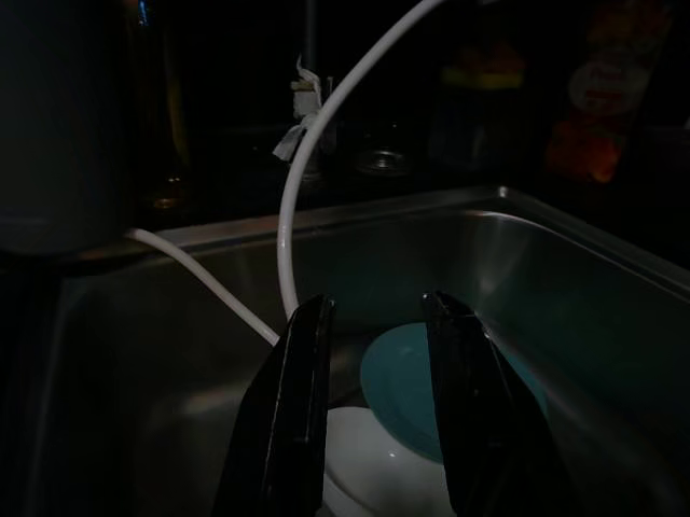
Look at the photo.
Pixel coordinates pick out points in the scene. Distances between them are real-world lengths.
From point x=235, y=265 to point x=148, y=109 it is 15.9 centimeters.
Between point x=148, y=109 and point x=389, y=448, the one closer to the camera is point x=148, y=109.
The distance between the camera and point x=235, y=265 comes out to 44.2 centimeters.
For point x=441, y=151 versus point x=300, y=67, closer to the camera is point x=300, y=67.
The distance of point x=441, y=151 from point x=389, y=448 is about 37.0 centimeters.
